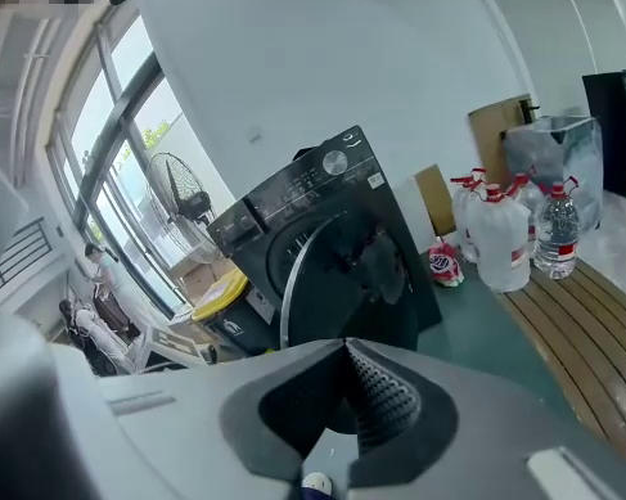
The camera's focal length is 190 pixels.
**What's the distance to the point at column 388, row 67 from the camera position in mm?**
Roughly 865 mm.

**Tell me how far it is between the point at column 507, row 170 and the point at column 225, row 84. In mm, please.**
Roughly 2095 mm.

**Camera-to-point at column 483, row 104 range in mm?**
Roughly 803 mm.

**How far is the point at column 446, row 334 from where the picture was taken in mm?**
Roughly 668 mm.

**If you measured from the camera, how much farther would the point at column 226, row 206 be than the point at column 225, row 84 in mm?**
Roughly 436 mm.

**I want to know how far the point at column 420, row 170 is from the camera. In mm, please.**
Roughly 1116 mm.

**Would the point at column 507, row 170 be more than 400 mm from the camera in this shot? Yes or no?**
Yes.

